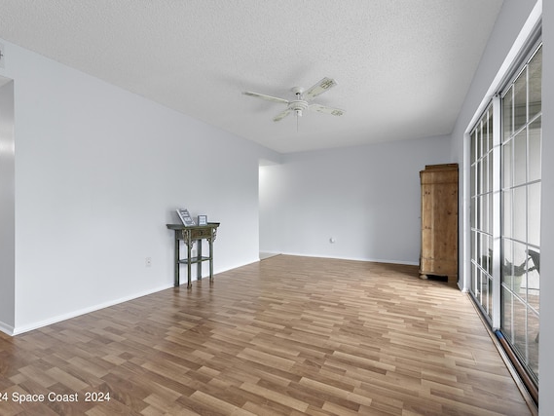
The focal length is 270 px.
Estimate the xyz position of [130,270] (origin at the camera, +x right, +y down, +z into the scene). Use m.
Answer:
(-1.82, 0.78, 3.42)

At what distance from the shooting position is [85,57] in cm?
264

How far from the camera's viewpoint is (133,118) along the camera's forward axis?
3456mm

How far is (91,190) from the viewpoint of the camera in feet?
9.87

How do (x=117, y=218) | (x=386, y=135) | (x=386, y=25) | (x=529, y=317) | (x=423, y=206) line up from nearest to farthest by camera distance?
(x=529, y=317)
(x=386, y=25)
(x=117, y=218)
(x=423, y=206)
(x=386, y=135)

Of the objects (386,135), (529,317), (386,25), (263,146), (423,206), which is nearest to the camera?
(529,317)

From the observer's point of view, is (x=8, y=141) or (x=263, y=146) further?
(x=263, y=146)

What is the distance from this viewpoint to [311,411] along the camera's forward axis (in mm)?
1459

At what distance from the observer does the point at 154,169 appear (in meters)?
3.72

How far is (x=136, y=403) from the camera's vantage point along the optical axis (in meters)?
1.57

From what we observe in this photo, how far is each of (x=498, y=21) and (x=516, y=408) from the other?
2538mm

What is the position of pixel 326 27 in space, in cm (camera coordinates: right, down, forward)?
(39, -142, 211)

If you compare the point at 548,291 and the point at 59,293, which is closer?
the point at 548,291

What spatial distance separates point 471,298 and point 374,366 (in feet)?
7.24

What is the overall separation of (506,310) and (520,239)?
763 millimetres

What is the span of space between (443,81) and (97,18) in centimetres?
333

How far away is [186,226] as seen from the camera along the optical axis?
3.85 m

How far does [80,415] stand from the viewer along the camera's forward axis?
149cm

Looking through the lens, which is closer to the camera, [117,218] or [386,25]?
[386,25]

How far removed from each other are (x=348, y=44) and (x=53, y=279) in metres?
3.53

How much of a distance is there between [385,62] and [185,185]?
3126 millimetres

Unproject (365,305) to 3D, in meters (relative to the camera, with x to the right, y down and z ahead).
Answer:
(1.02, 1.12, 3.07)

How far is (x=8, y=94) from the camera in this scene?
8.31 feet
